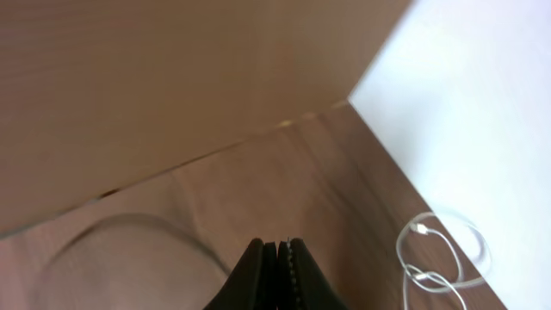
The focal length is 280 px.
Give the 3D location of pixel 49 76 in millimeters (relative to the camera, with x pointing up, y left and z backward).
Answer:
(59, 169, -205)

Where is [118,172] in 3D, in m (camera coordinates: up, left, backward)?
(-0.022, 0.205, -0.359)

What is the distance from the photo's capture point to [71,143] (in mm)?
274

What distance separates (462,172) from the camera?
15.95 inches

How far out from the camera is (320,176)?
1.515 ft

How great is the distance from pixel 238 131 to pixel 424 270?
0.358 meters

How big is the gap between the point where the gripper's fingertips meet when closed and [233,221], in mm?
316

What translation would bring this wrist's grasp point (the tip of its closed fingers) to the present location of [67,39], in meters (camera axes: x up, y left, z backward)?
(0.114, 0.143, -0.095)

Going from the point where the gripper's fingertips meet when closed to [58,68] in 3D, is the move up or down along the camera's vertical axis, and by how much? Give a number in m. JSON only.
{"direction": "up", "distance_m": 0.098}

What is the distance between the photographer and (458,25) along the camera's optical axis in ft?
1.114

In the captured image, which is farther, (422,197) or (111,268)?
(422,197)

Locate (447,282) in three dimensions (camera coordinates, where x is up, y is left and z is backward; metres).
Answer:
(-0.194, -0.260, -0.424)

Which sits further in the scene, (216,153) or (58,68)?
(216,153)

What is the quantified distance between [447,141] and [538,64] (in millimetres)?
142

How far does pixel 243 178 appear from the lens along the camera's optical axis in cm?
43.2

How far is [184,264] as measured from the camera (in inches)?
14.19

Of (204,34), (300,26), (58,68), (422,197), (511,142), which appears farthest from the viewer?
(422,197)

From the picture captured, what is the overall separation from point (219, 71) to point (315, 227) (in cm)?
26.1

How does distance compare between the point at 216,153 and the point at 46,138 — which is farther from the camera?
the point at 216,153

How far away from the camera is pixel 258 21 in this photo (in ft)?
0.882

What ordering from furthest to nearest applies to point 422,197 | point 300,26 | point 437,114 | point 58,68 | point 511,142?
point 422,197 → point 437,114 → point 511,142 → point 300,26 → point 58,68

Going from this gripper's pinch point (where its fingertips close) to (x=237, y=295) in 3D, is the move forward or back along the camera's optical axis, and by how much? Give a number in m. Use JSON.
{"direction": "back", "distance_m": 0.036}

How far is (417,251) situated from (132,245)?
0.417 meters

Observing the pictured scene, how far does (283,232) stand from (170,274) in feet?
0.525

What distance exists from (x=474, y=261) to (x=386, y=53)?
360 millimetres

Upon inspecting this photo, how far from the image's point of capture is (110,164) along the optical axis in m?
0.336

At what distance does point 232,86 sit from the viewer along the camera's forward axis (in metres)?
0.334
